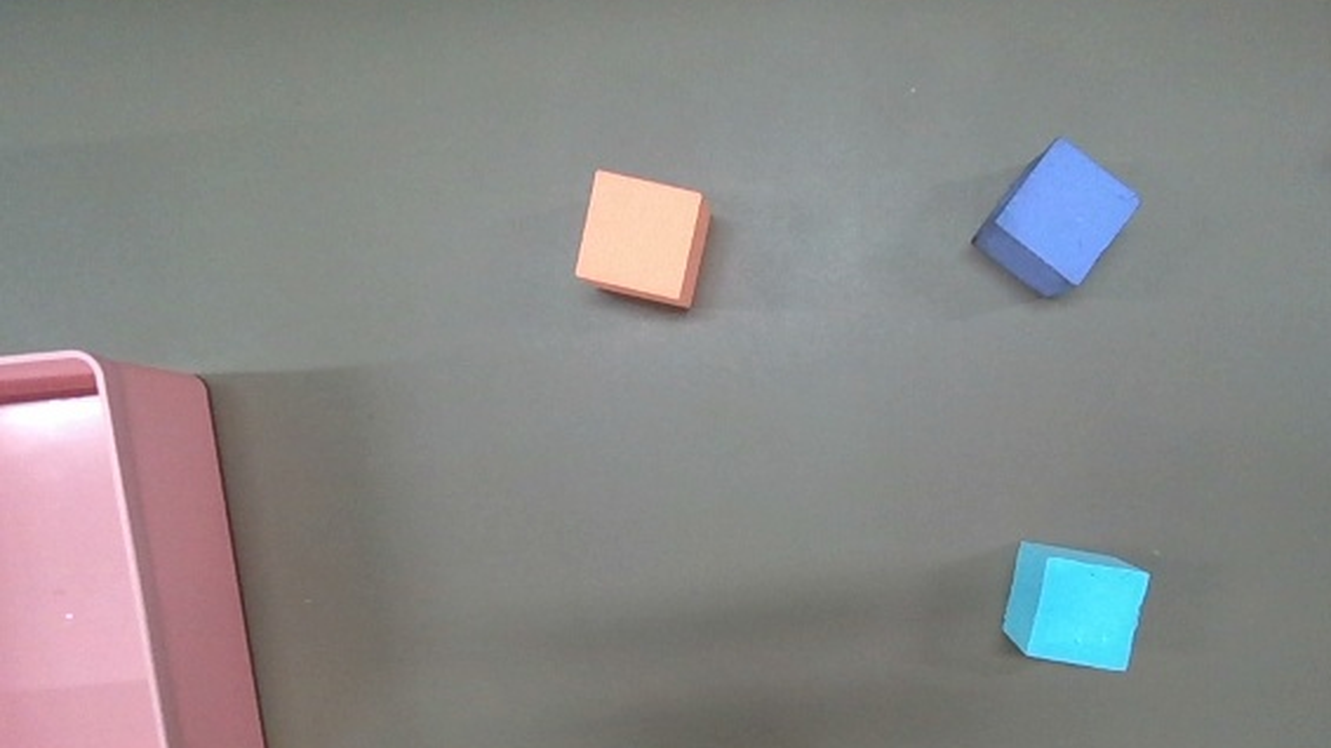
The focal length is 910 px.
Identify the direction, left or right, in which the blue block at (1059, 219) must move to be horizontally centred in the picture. Left
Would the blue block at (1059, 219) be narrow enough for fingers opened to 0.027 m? No
